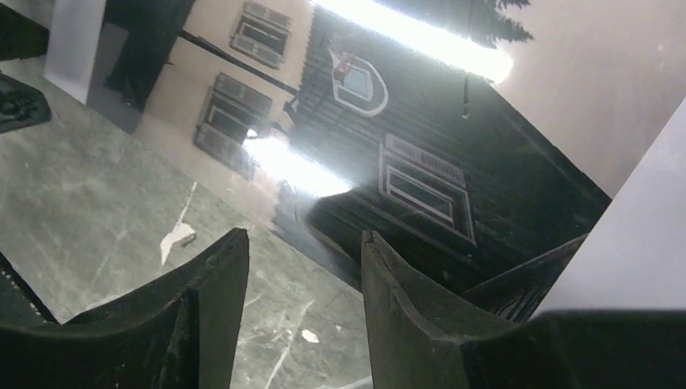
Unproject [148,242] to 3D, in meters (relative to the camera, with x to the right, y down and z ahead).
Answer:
(-0.103, 0.025, 0.222)

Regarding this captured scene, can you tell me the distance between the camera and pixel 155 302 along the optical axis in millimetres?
82

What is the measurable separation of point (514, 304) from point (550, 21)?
87mm

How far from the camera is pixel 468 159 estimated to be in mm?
144

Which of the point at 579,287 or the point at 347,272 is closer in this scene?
the point at 579,287

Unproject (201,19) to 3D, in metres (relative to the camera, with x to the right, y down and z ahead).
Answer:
(-0.060, -0.074, 0.178)

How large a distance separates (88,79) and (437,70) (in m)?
0.178

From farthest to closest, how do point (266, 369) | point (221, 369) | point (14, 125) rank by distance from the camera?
point (266, 369) → point (14, 125) → point (221, 369)

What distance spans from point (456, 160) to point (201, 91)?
113 millimetres

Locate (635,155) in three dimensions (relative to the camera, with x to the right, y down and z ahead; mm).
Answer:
(82, -11, 125)

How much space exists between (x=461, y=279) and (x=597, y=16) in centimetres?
8.9

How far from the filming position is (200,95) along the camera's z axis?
0.187m

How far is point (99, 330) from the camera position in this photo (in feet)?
0.185

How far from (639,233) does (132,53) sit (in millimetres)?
213

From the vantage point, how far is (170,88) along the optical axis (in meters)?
0.193

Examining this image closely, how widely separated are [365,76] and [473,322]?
10.3cm

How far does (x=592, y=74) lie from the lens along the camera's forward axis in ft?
0.413

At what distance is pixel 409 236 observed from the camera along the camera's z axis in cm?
15.6

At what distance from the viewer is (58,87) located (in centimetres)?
23.3

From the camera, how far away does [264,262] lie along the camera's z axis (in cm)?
19.0

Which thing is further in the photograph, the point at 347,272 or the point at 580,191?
the point at 347,272

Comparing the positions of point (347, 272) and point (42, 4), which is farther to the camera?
point (42, 4)

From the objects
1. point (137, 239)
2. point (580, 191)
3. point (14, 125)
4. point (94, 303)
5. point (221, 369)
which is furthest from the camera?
point (94, 303)
